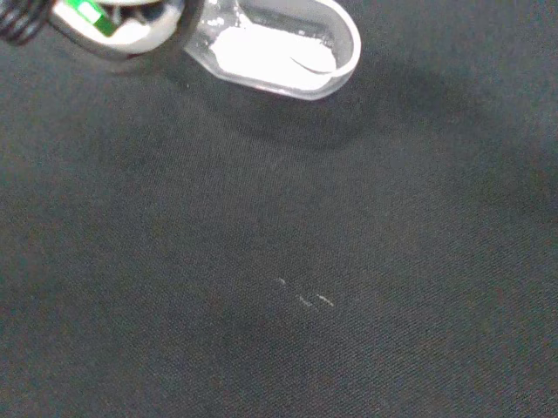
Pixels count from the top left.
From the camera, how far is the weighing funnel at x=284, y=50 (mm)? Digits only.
190
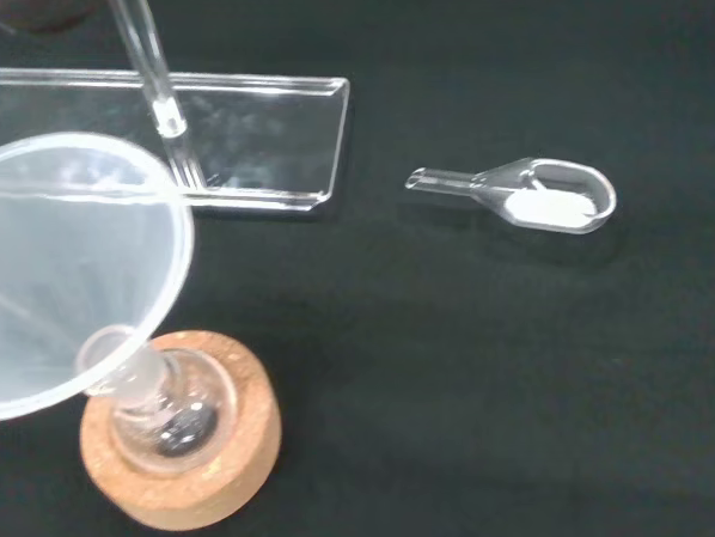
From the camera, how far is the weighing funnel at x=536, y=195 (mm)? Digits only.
378
